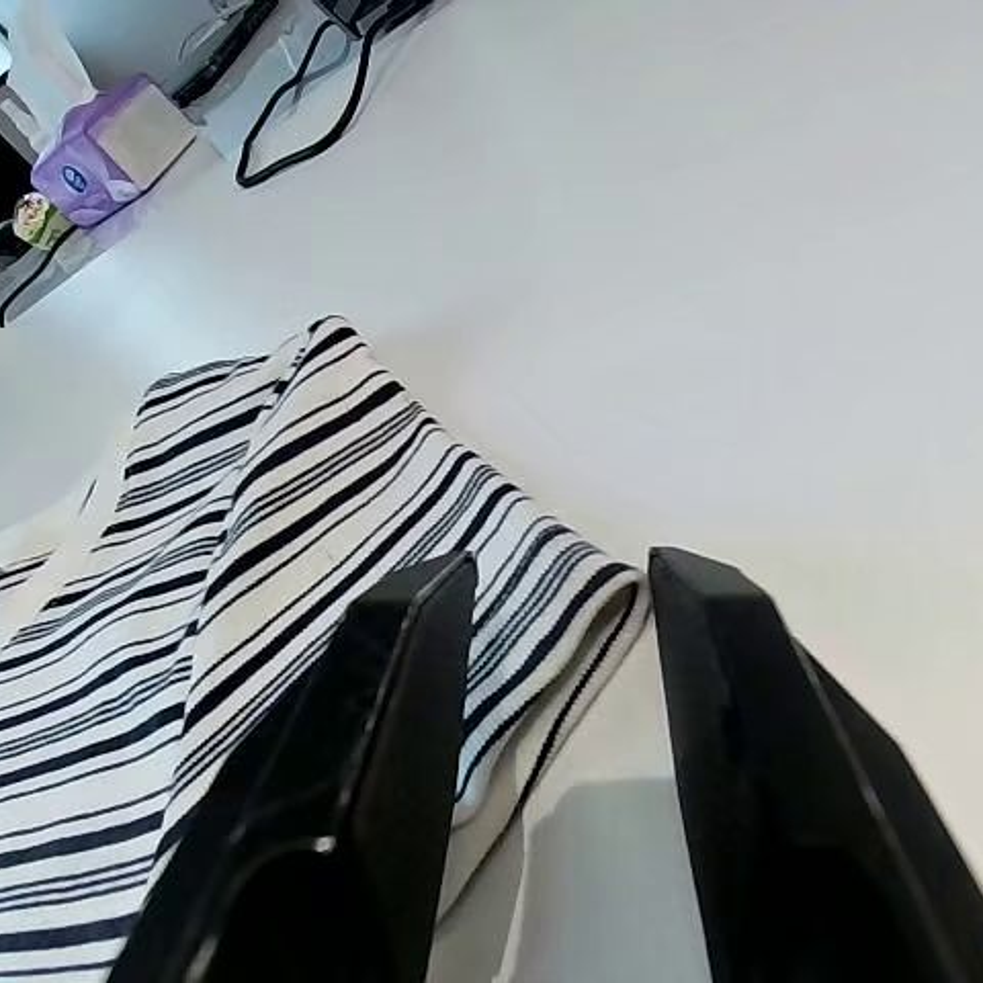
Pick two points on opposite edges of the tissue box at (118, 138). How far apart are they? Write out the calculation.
Physical span ≈ 14.1 cm
Opposite edges: (56, 201), (163, 94)
Span in the image = √((163 - 56)² + (201 - 94)²) = 151 px
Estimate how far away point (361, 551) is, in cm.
14.3
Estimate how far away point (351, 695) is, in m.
0.06
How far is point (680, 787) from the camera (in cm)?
8.5
